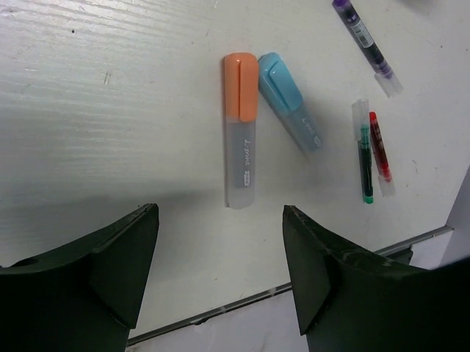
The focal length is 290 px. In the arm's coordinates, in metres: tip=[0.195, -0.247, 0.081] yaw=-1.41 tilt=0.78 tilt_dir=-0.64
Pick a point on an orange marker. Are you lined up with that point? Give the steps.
Orange marker: at (242, 70)
Where the gripper would land, going straight down: (165, 173)
Offset right in the picture ≈ 0.051 m
Offset up in the picture ≈ 0.068 m
Picture right, in the arm's axes = (cos(yaw), sin(yaw)) = (cos(-1.41), sin(-1.41)) = (0.160, -0.987)
Picture up, in the arm's axes = (-sin(yaw), cos(yaw)) = (0.987, 0.160)
Move = offset right · picture right + offset up · picture up = 0.051 · (0.160, -0.987) + 0.068 · (0.987, 0.160) = (0.075, -0.039) m
New position = tip + move = (0.195, -0.247) + (0.075, -0.039) = (0.270, -0.286) m
Distance to move = √(0.075² + (-0.039)²) = 0.085 m
Lined up (within 0.02 m)? 0.085 ≥ 0.02, so no
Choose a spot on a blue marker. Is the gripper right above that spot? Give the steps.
Blue marker: at (277, 88)
Where the gripper would land, going straight down: (165, 173)
Offset right in the picture ≈ 0.084 m
Offset up in the picture ≈ 0.055 m
Picture right, in the arm's axes = (cos(yaw), sin(yaw)) = (cos(-1.41), sin(-1.41)) = (0.160, -0.987)
Picture up, in the arm's axes = (-sin(yaw), cos(yaw)) = (0.987, 0.160)
Move = offset right · picture right + offset up · picture up = 0.084 · (0.160, -0.987) + 0.055 · (0.987, 0.160) = (0.068, -0.074) m
New position = tip + move = (0.195, -0.247) + (0.068, -0.074) = (0.263, -0.321) m
Distance to move = √(0.068² + (-0.074)²) = 0.100 m
Lined up (within 0.02 m)? 0.100 ≥ 0.02, so no
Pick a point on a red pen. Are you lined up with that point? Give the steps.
Red pen: at (385, 181)
Where the gripper would land, going straight down: (165, 173)
Offset right in the picture ≈ 0.299 m
Offset up in the picture ≈ -0.072 m
Picture right, in the arm's axes = (cos(yaw), sin(yaw)) = (cos(-1.41), sin(-1.41)) = (0.160, -0.987)
Picture up, in the arm's axes = (-sin(yaw), cos(yaw)) = (0.987, 0.160)
Move = offset right · picture right + offset up · picture up = 0.299 · (0.160, -0.987) + (-0.072) · (0.987, 0.160) = (-0.023, -0.307) m
New position = tip + move = (0.195, -0.247) + (-0.023, -0.307) = (0.172, -0.554) m
Distance to move = √((-0.023)² + (-0.307)²) = 0.308 m
Lined up (within 0.02 m)? 0.308 ≥ 0.02, so no
